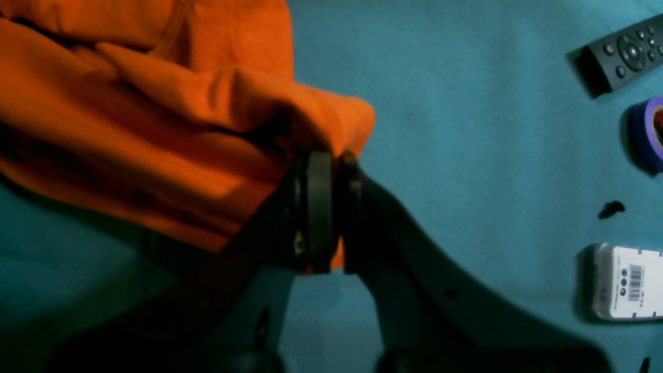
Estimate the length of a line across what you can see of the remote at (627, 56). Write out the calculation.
Physical size ≈ 3.6 cm
Opposite edges: (616, 32), (638, 77)
Apparent size = √((638 - 616)² + (77 - 32)²) = 50 px
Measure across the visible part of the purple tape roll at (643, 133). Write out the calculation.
Physical size ≈ 4.5 cm
Opposite edges: (645, 101), (645, 164)
Apparent size = 164 - 101 = 63 px
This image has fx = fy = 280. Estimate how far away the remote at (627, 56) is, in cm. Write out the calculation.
Depth = focal length · physical size / apparent size = 280 · 3.6 / 50 = 20.2 cm
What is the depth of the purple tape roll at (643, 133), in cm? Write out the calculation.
Depth = focal length · physical size / apparent size = 280 · 4.5 / 63 = 20.0 cm
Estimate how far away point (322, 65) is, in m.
0.186
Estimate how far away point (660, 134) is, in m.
0.209
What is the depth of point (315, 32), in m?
0.188
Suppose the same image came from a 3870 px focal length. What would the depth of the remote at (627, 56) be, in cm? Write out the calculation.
Depth = focal length · physical size / apparent size = 3870 · 3.6 / 50 = 278.6 cm
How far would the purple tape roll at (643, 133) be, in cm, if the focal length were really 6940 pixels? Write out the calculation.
Depth = focal length · physical size / apparent size = 6940 · 4.5 / 63 = 495.7 cm
